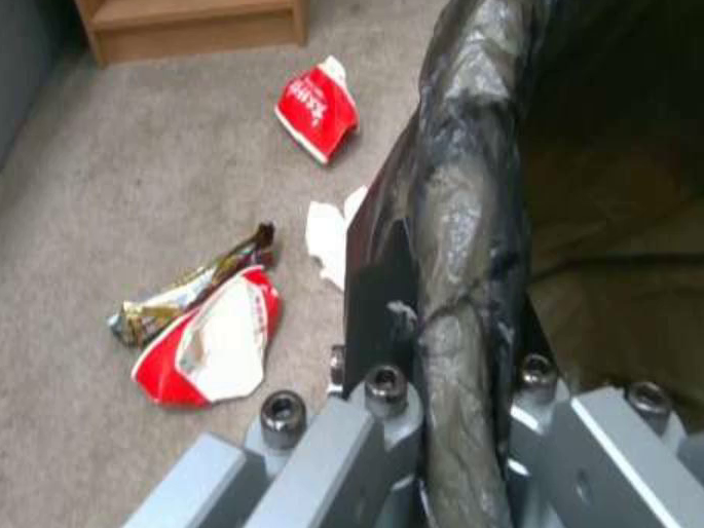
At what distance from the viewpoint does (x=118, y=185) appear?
730 mm

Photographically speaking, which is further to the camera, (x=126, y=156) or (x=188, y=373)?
(x=126, y=156)

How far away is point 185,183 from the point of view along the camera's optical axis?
0.723m

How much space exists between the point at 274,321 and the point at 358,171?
0.233 meters

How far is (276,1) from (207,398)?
60.5 centimetres

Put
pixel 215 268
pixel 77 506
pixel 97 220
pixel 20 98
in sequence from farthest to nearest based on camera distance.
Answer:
pixel 20 98, pixel 97 220, pixel 215 268, pixel 77 506

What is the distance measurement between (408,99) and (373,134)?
9.4 cm

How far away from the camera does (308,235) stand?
2.003ft

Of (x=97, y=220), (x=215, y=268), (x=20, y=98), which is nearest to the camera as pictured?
(x=215, y=268)

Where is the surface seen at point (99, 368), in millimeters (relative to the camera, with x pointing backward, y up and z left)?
(-547, -85, 276)

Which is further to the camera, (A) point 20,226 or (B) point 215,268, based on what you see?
(A) point 20,226

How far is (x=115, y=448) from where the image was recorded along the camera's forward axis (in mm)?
489

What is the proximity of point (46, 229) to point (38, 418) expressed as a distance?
0.809 ft

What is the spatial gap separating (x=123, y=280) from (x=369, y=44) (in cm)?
53.5

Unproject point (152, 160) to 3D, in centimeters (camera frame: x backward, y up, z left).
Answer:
(-75.7, 11.7, 30.1)

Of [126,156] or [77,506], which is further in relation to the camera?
[126,156]

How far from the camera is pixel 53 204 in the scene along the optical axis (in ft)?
2.340

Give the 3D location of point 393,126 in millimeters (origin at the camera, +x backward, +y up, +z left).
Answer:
(-766, 158, -63)

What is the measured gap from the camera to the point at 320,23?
38.40 inches

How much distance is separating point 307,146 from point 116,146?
1.035 feet

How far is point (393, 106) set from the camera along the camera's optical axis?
0.793 meters

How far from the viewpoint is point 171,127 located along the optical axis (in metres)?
0.805

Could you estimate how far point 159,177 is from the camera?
0.736 m
